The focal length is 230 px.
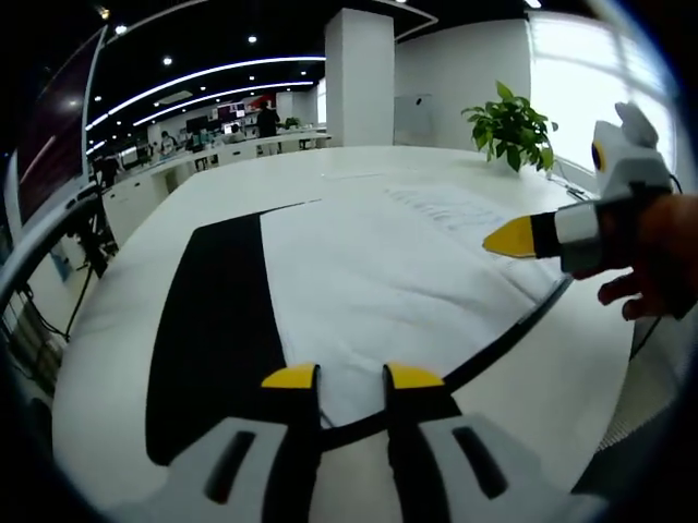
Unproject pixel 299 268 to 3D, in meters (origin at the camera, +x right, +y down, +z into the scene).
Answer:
(-0.047, 0.006, 0.202)

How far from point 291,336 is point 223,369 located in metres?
0.053

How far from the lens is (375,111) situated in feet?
8.055

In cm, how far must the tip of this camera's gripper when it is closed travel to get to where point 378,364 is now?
1.4

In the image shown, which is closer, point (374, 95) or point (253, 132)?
point (374, 95)

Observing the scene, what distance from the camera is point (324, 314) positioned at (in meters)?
0.157

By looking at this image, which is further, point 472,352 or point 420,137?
point 420,137

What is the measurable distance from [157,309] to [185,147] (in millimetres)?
5776

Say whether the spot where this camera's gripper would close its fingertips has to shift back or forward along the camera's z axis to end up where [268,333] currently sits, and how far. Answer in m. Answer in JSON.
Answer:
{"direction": "forward", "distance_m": 0.028}

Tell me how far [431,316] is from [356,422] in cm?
8.6

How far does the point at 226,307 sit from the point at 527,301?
0.810 feet

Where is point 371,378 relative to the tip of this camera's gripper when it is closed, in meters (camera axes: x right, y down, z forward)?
(0.007, 0.006, 0.000)

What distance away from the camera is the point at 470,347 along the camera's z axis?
0.124 meters

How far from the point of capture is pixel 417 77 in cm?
251.0

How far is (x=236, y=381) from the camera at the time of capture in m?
0.112

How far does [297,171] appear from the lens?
56.0cm

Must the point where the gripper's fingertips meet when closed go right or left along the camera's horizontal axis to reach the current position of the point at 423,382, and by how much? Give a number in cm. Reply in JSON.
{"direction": "right", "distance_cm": 2.8}

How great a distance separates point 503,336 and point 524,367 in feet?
0.098

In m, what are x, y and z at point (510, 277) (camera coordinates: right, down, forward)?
(0.146, 0.014, 0.173)

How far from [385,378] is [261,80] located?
698.4cm

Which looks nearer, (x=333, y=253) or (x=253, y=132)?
(x=333, y=253)

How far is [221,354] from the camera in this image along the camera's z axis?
4.98 inches

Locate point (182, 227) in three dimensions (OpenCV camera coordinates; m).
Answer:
(-0.282, -0.058, 0.306)

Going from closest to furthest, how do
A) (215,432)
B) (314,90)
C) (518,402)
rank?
1. (215,432)
2. (518,402)
3. (314,90)

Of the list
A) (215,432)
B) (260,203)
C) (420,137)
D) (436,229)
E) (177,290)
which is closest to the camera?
(215,432)

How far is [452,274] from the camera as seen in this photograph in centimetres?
18.3

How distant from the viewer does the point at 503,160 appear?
2.168 feet
